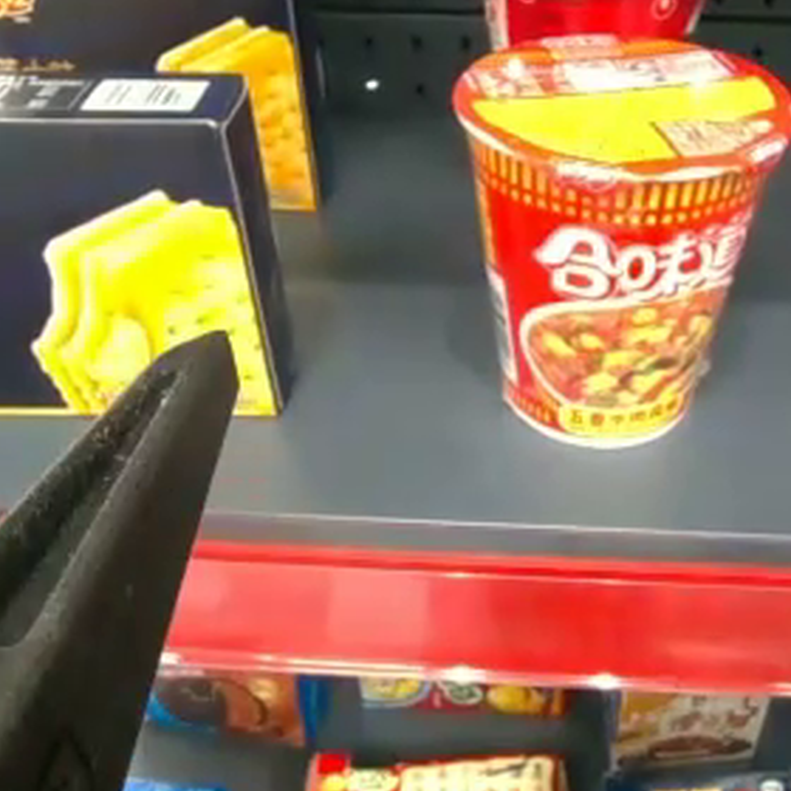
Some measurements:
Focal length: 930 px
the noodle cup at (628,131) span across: 7.3cm
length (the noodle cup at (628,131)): 11.7cm
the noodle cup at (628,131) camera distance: 22.9cm
